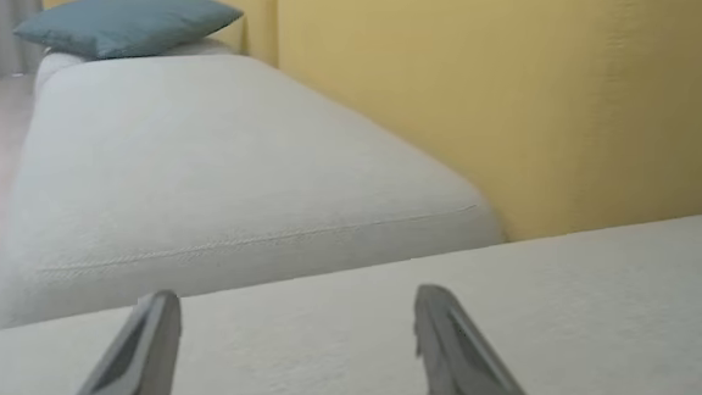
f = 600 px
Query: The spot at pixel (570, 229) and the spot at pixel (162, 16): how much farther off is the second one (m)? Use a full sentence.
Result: Subtracting the depth of the spot at pixel (570, 229) from that of the spot at pixel (162, 16) gives 0.937 m.
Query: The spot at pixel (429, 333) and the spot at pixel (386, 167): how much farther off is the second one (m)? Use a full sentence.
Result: Subtracting the depth of the spot at pixel (429, 333) from that of the spot at pixel (386, 167) gives 0.640 m.
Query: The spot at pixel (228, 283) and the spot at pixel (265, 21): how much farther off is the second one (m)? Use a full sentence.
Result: Subtracting the depth of the spot at pixel (228, 283) from that of the spot at pixel (265, 21) gives 1.118 m.
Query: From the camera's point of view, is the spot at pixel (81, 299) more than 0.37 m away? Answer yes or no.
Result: yes
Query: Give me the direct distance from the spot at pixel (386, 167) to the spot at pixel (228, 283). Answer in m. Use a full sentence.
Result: distance from the spot at pixel (386, 167) to the spot at pixel (228, 283) is roughly 0.261 m
